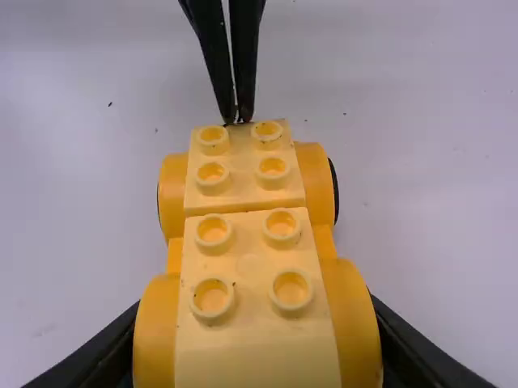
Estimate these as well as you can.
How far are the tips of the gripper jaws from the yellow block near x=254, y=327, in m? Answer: 0.027 m
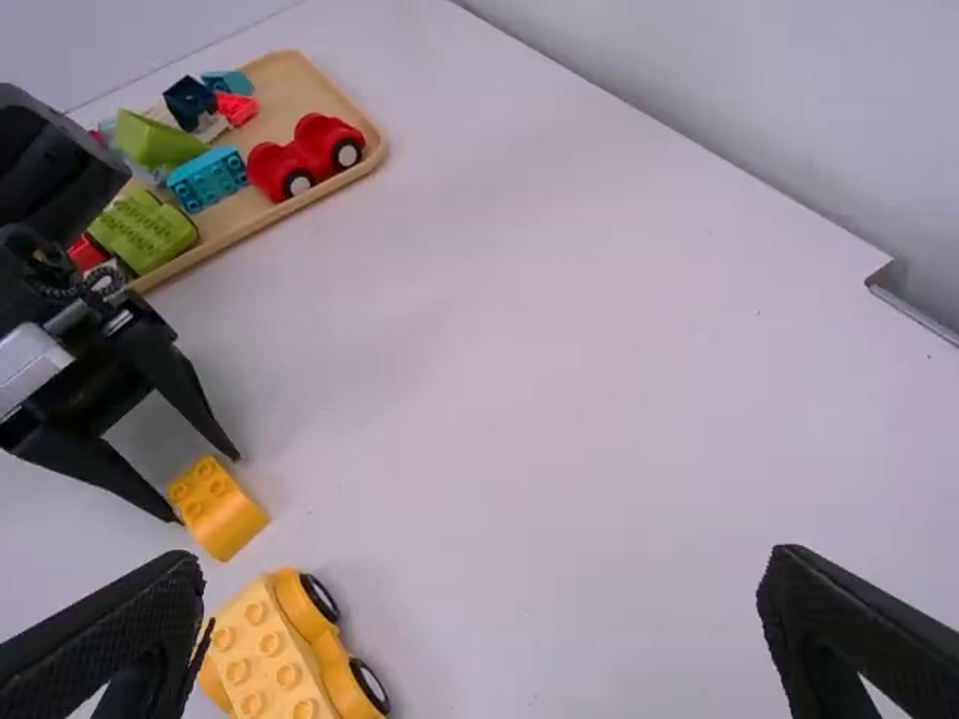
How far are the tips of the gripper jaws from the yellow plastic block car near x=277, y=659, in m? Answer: 0.188 m
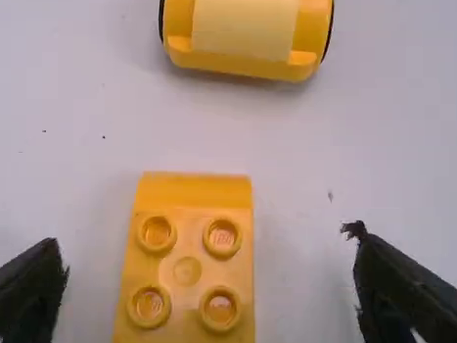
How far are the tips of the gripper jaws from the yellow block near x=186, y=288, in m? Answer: 0.010 m
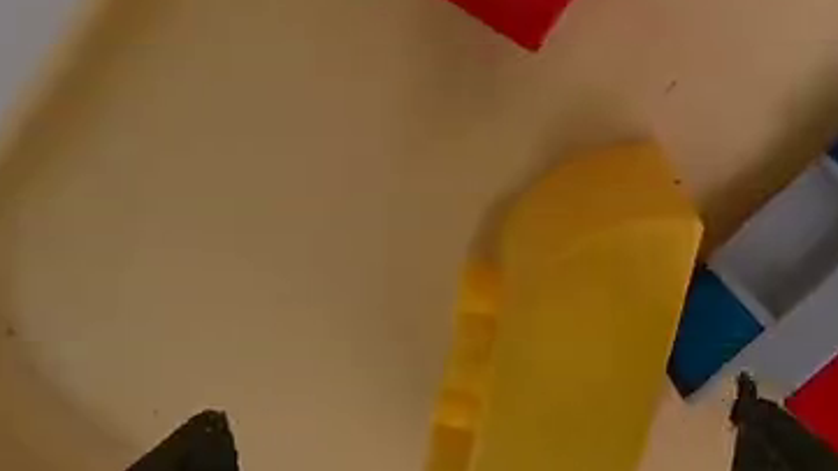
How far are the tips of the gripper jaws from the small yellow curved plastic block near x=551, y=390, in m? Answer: 0.012 m
